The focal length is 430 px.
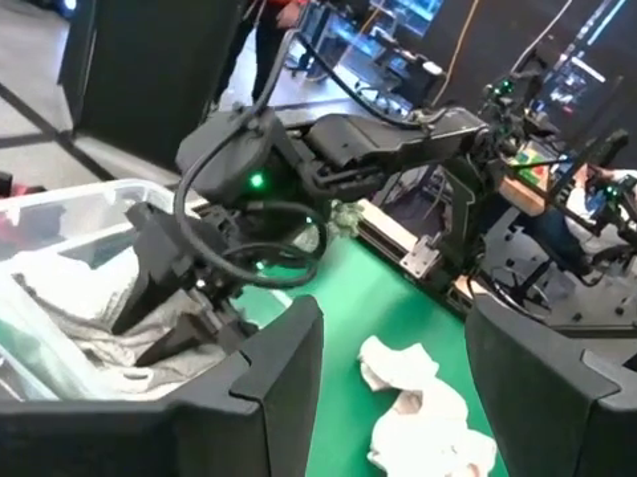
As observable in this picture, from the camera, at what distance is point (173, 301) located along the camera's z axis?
1.289ft

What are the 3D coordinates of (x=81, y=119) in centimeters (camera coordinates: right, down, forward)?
(-110.7, -55.8, 210.5)

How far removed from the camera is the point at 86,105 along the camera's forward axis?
205.8 centimetres

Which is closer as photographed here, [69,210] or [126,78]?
[69,210]

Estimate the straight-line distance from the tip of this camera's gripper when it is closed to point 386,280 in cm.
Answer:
72.3

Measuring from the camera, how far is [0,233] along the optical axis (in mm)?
415

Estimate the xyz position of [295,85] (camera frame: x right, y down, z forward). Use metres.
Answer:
(-0.215, -1.470, 4.162)

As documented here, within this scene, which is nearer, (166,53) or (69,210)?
(69,210)

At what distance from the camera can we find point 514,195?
6.477 feet

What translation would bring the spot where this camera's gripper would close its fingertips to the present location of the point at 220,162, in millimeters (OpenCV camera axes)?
(-87, -74, 203)

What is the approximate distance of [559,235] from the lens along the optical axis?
2.157 m

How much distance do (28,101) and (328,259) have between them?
6.895ft

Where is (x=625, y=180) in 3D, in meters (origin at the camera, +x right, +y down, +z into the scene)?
(1.560, -0.294, 2.049)

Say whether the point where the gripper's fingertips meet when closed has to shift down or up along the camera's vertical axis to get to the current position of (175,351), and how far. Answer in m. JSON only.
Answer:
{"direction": "down", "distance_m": 0.079}

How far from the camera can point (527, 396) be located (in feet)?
0.232

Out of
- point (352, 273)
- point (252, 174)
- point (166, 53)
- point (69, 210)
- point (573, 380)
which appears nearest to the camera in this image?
point (573, 380)

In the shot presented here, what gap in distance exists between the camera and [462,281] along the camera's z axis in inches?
33.78

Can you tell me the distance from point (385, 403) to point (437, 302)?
1.028ft

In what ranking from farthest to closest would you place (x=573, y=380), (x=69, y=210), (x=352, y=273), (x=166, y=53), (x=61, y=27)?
1. (x=61, y=27)
2. (x=166, y=53)
3. (x=352, y=273)
4. (x=69, y=210)
5. (x=573, y=380)

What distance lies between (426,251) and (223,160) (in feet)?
2.221

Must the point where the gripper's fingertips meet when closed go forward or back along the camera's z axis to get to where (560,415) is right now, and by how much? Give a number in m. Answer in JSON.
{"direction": "back", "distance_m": 0.047}

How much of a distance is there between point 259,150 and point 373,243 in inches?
24.13

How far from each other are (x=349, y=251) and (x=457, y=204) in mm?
249

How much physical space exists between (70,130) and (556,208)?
2.420 m

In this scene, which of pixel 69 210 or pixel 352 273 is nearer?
pixel 69 210

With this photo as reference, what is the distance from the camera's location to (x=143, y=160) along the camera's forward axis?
86.10 inches

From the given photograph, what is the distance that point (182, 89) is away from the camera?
1949 mm
